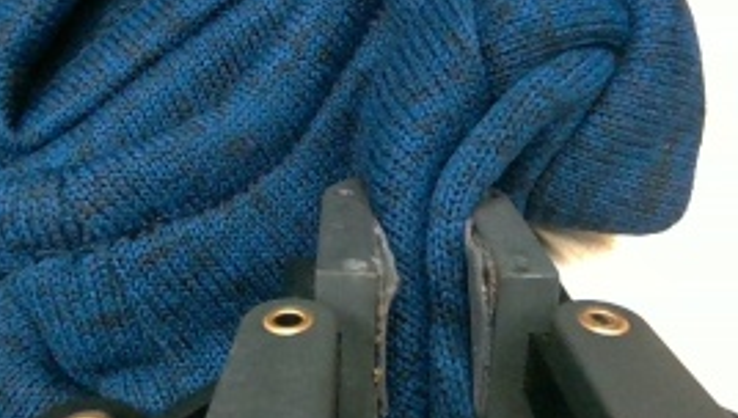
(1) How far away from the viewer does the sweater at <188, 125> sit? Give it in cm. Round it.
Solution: 9
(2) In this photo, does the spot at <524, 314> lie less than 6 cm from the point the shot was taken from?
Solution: no
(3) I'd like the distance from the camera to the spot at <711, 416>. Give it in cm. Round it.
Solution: 6
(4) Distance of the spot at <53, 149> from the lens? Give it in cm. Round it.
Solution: 9
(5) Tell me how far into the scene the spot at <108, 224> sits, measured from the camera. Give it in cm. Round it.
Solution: 9
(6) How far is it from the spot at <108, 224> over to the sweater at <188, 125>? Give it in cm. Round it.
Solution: 2
